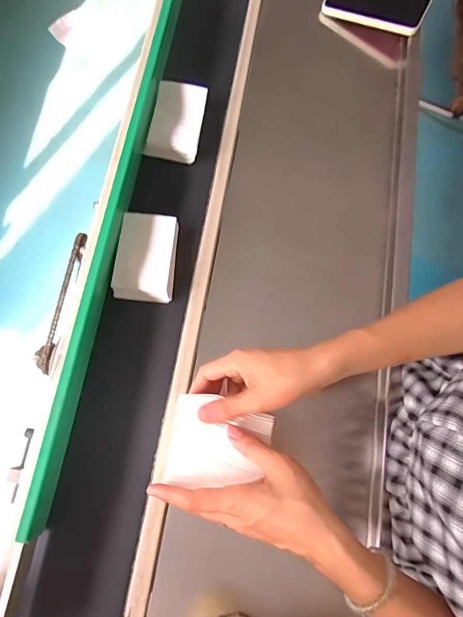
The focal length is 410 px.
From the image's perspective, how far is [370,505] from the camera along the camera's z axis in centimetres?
50.4

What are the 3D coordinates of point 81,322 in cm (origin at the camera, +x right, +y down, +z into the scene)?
(-17.4, 1.7, 46.0)

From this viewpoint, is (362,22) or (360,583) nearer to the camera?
(360,583)

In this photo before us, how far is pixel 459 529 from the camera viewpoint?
27.3cm

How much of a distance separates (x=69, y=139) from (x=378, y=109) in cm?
140.3

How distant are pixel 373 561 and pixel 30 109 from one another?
109.52 inches

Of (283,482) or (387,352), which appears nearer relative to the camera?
(283,482)

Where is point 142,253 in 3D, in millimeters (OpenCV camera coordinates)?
(-111, -68, 503)

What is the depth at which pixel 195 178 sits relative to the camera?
22.76 inches

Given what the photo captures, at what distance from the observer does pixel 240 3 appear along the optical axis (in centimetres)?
74.4

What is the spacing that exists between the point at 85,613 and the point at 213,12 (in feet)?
3.007

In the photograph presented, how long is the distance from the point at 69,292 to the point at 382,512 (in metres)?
0.482

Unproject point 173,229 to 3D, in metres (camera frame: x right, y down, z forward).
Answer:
(-0.075, -0.100, 0.520)

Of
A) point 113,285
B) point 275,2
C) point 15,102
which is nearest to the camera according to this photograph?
point 113,285

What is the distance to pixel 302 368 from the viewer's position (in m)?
0.376

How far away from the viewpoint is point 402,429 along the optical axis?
16.39 inches

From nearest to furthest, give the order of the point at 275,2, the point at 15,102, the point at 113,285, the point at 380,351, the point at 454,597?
the point at 454,597
the point at 380,351
the point at 113,285
the point at 275,2
the point at 15,102

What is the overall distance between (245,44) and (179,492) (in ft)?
2.106

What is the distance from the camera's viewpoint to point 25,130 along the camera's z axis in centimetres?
226.7

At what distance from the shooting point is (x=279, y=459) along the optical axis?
362mm

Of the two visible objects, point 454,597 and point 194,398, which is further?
point 194,398

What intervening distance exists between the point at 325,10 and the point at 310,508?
74.0cm

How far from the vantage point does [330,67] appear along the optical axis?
660 mm
